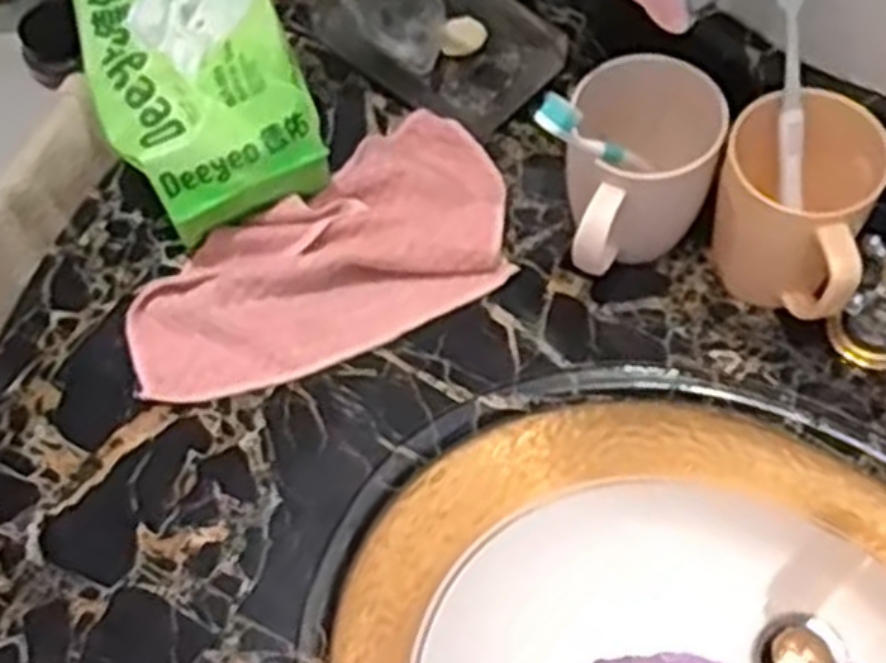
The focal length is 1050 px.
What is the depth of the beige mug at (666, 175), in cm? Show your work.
Edges: (646, 53), (646, 264)
True size ≈ 12.4 cm
Size in pixels = 264 - 53 = 211 px
Depth = focal length × true size / size in pixels = 1050 × 12.4 / 211 = 61.7 cm
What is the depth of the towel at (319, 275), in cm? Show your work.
Edges: (136, 379), (501, 174)
True size ≈ 25.9 cm
Size in pixels = √((501 - 136)² + (379 - 174)²) = 419 px
Depth = focal length × true size / size in pixels = 1050 × 25.9 / 419 = 64.9 cm
